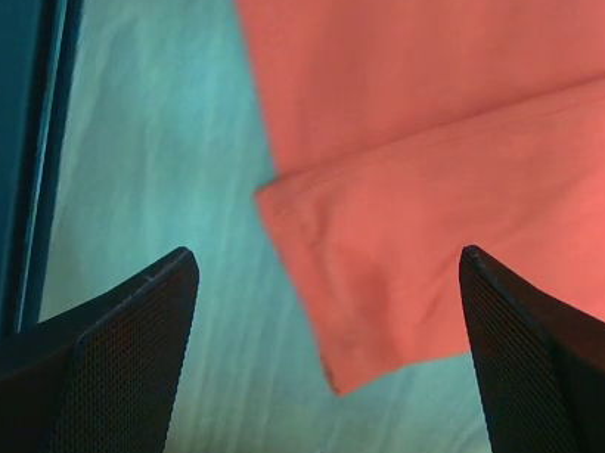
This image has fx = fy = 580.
how much left or right till im lined up with the cloth at <531, 40>
Answer in inches.
Answer: 2.8 in right
How far ahead of your fingertips is the cloth at <531, 40>, counting only the way the gripper faces? Answer in inches.
Answer: Around 3.3 in
